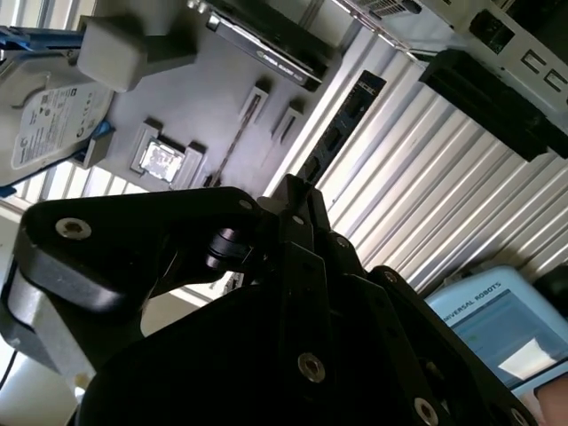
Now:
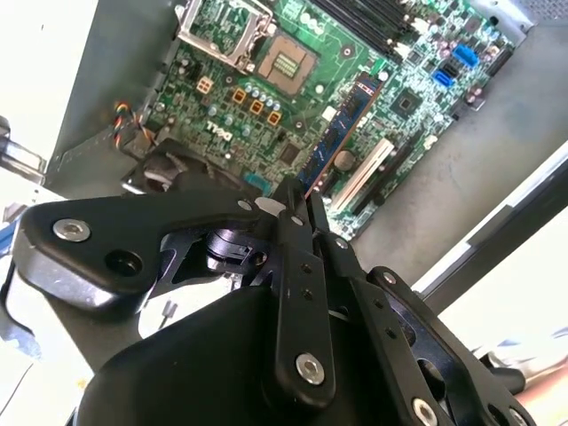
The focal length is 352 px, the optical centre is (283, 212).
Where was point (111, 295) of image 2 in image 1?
on the gripper
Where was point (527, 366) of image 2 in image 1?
out of view
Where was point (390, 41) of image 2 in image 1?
out of view
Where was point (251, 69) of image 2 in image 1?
out of view
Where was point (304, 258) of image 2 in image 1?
on the gripper
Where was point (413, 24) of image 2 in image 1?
out of view
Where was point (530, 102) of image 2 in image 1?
out of view
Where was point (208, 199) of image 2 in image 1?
on the gripper
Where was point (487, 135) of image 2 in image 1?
out of view
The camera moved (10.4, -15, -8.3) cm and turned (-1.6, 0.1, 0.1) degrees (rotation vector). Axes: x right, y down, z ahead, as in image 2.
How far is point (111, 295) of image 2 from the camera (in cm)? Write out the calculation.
Match in image 1: it moves with the camera, so can't triangulate
Estimated depth: about 6.4 cm
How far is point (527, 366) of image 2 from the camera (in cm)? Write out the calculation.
Match in image 1: out of view, so can't triangulate
Estimated depth: about 73.6 cm
